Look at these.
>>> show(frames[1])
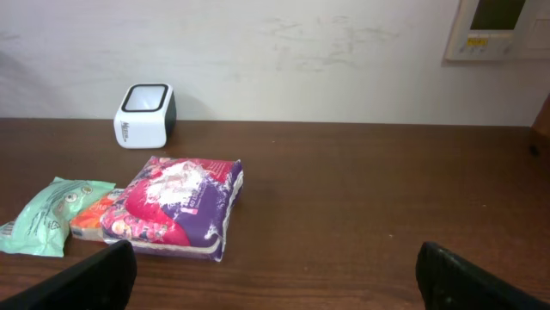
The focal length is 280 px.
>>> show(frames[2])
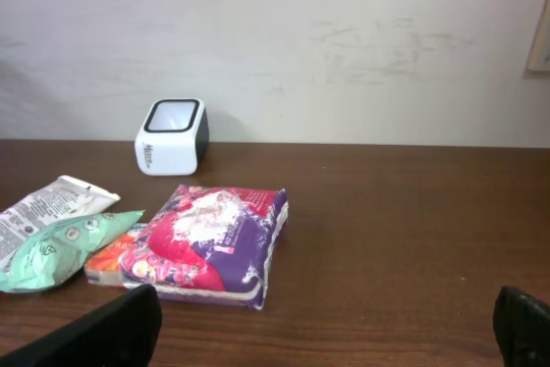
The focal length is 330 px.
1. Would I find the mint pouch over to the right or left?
Left.
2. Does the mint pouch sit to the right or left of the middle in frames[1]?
Left.
